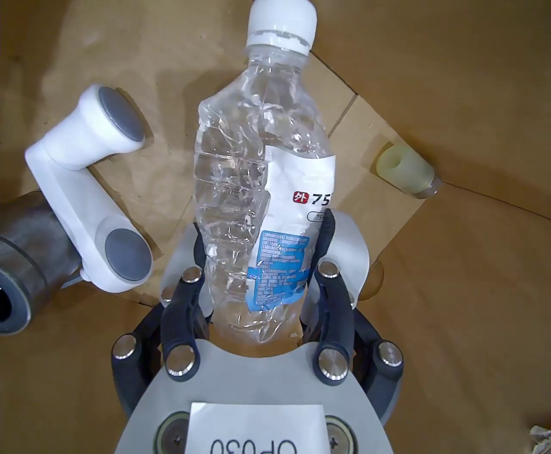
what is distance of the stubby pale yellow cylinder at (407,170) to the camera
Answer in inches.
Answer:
5.4 in
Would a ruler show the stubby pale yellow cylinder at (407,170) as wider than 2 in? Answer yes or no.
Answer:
No
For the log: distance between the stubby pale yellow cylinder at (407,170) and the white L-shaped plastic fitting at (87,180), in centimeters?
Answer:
19.9 cm
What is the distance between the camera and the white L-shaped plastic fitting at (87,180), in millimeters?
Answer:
111 mm
